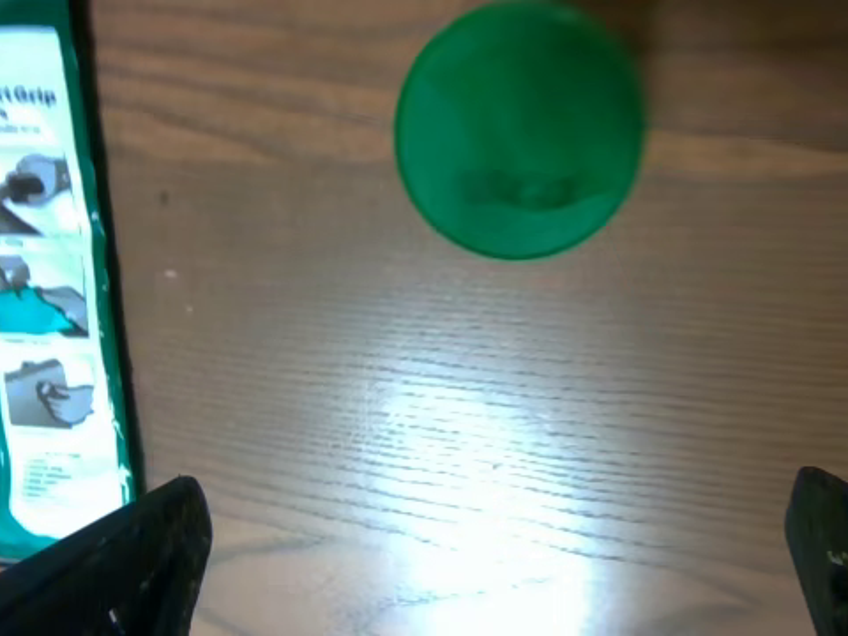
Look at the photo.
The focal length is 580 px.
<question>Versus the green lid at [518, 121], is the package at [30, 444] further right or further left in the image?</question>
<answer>left</answer>
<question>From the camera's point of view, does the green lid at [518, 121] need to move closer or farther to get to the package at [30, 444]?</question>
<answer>farther</answer>
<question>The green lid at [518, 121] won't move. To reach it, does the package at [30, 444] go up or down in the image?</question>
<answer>up</answer>
